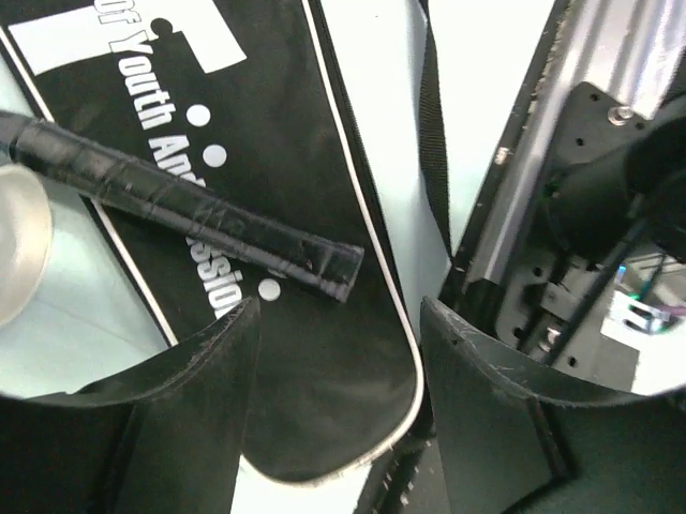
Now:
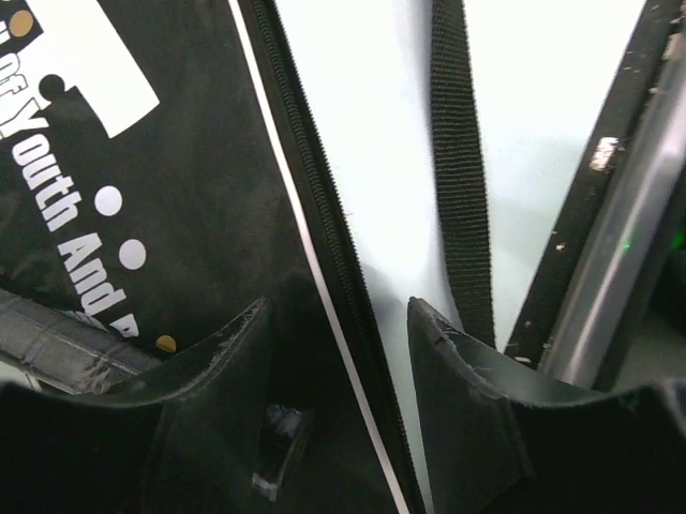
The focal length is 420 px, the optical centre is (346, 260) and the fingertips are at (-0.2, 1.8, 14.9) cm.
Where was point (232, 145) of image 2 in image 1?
[299, 96]
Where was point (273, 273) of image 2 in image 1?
[326, 184]
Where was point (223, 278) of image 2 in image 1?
[287, 181]
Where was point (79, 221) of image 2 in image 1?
[172, 125]
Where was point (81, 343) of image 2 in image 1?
[198, 194]
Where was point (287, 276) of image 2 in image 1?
[337, 187]
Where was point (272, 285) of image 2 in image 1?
[325, 191]
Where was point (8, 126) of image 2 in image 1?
[118, 45]
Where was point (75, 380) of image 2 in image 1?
[197, 215]
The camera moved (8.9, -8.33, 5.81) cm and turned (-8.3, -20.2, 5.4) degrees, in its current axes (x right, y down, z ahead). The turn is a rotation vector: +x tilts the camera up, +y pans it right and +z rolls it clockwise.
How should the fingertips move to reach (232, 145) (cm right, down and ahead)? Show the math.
In image 1: (299, 96)
Lens distortion: small
Without the rotation = (299, 96) rotated by (8.3, 20.2, -5.4) degrees = (431, 16)
Parallax in x = 431 - 232 = 199 px
Pixels from centre = 431 - 346 = 85 px
Depth = (focal length · move right - pixels from centre · move ahead) / parallax = (420 · 8.9 - 85 · 5.81) / 199 = (3738 - 493.85) / 199 = 3244.15 / 199 = 16.3 cm
Right of the camera = (x - centre x) · depth / focal length = (232 - 346) · 16.3 / 420 = -4.4 cm
Down from the camera = (y - centre y) · depth / focal length = (145 - 260) · 16.3 / 420 = -4.5 cm
Offset = (right, down, depth) - fingertips = (-4.4, -4.5, 16.3) - (-0.2, 1.8, 14.9) = (-4.2, -6.3, 1.4) cm
Is that point where the fingertips would close? no
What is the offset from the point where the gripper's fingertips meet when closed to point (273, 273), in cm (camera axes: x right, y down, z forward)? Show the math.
In image 1: (326, 184)
Lens distortion: small
Without the rotation = (326, 184) rotated by (8.3, 20.2, -5.4) degrees = (469, 109)
Parallax in x = 469 - 273 = 196 px
Pixels from centre = 469 - 346 = 123 px
Depth = (focal length · move right - pixels from centre · move ahead) / parallax = (420 · 8.9 - 123 · 5.81) / 196 = (3738 - 714.63) / 196 = 3023.37 / 196 = 15.4 cm
Right of the camera = (x - centre x) · depth / focal length = (273 - 346) · 15.4 / 420 = -2.7 cm
Down from the camera = (y - centre y) · depth / focal length = (273 - 260) · 15.4 / 420 = 0.5 cm
Offset = (right, down, depth) - fingertips = (-2.7, 0.5, 15.4) - (-0.2, 1.8, 14.9) = (-2.5, -1.3, 0.5) cm
Is that point where the fingertips would close? maybe
